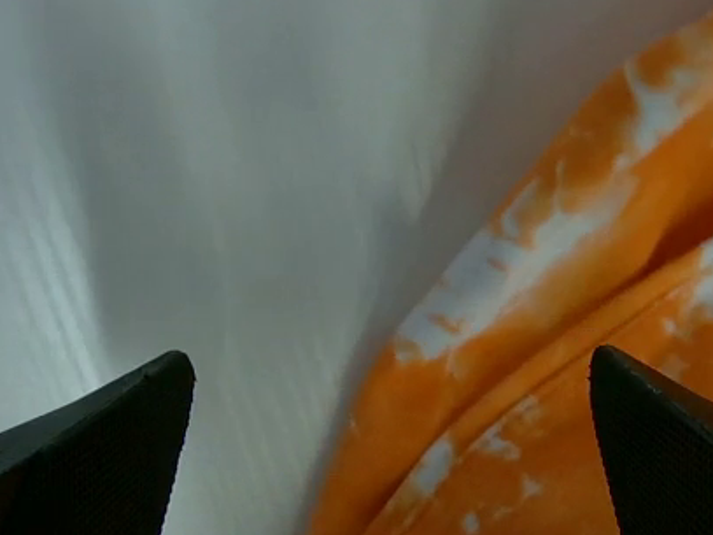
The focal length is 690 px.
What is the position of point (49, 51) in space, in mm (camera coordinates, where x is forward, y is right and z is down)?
(164, -71, -50)

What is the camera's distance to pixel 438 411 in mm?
188

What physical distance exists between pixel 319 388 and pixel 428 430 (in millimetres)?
33

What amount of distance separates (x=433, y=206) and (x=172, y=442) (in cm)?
9.2

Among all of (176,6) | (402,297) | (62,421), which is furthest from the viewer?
(402,297)

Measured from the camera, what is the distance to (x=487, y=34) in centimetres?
17.9

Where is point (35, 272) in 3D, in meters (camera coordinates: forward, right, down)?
(0.175, -0.080, 0.001)

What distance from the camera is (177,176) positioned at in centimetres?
17.5

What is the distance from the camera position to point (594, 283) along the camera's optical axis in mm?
188

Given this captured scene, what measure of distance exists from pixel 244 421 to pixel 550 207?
4.04 inches

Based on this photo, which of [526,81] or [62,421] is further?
[526,81]

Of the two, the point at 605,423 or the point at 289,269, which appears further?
the point at 289,269

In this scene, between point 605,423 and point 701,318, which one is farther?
point 701,318

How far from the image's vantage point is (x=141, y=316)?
18.2cm

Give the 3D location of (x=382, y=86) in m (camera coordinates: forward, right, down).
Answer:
(0.178, 0.007, -0.047)

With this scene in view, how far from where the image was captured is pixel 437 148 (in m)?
0.185

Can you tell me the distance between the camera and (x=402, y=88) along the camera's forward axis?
179mm

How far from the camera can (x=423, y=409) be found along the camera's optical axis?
0.188m

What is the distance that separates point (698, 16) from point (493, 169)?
0.073 m

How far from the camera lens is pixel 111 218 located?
0.175 metres

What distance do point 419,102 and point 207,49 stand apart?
5.5 cm

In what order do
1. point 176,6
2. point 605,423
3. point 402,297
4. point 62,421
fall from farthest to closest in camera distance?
point 402,297, point 176,6, point 605,423, point 62,421

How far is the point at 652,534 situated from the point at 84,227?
0.143 m
